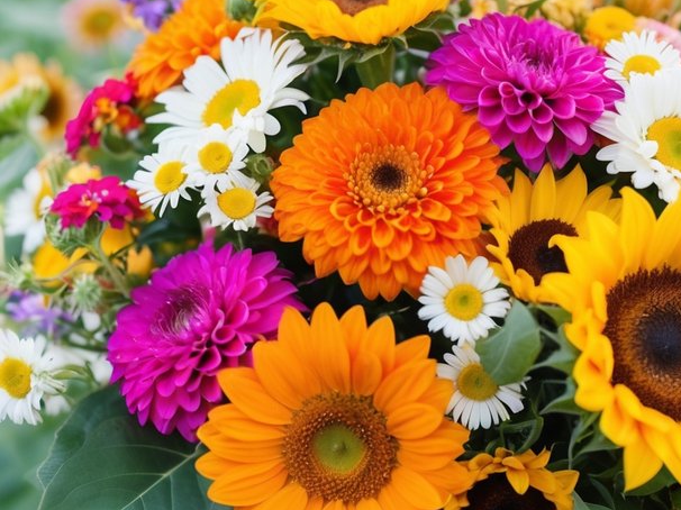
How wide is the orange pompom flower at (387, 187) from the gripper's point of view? That'd be about 8.9cm.
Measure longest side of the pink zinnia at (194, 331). close to 7.9cm
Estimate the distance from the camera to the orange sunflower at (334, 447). It's roughly 74.8cm from the lens.
